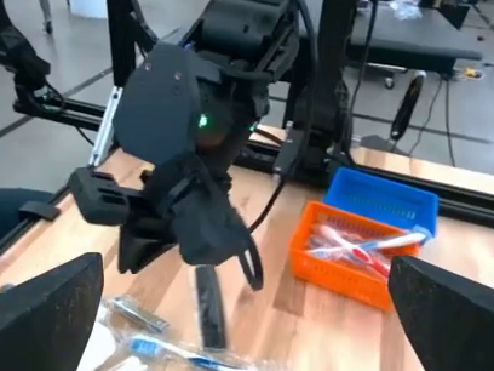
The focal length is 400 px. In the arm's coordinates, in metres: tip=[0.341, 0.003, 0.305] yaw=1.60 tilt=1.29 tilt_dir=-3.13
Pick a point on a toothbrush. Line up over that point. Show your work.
Toothbrush: pixel (147, 346)
Spot straight below the gripper: below the picture
Offset right in the picture ≈ -0.057 m
Offset up in the picture ≈ 0.173 m
Picture right, in the arm's axes = (cos(yaw), sin(yaw)) = (cos(1.60), sin(1.60)) = (-0.029, 1.000)
Picture up, in the arm's axes = (-sin(yaw), cos(yaw)) = (-1.000, -0.029)
Move = offset right * picture right + offset up * picture up = -0.057 * (-0.029, 1.000) + 0.173 * (-1.000, -0.029) = (-0.171, -0.062) m
Goal = tip + move = (0.341, 0.003) + (-0.171, -0.062) = (0.170, -0.059) m
Distance to move = sqrt((-0.171)^2 + (-0.062)^2) = 0.182 m
Lined up to begin with (within 0.02 m)? 0.182 >= 0.02, so no
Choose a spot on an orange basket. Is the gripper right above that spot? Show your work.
Orange basket: pixel (340, 275)
Spot straight below the gripper: below the picture
Offset right in the picture ≈ 0.170 m
Offset up in the picture ≈ 0.261 m
Picture right, in the arm's axes = (cos(yaw), sin(yaw)) = (cos(1.60), sin(1.60)) = (-0.029, 1.000)
Picture up, in the arm's axes = (-sin(yaw), cos(yaw)) = (-1.000, -0.029)
Move = offset right * picture right + offset up * picture up = 0.170 * (-0.029, 1.000) + 0.261 * (-1.000, -0.029) = (-0.266, 0.162) m
Goal = tip + move = (0.341, 0.003) + (-0.266, 0.162) = (0.075, 0.165) m
Distance to move = sqrt((-0.266)^2 + 0.162^2) = 0.311 m
Lined up (within 0.02 m)? 0.311 >= 0.02, so no
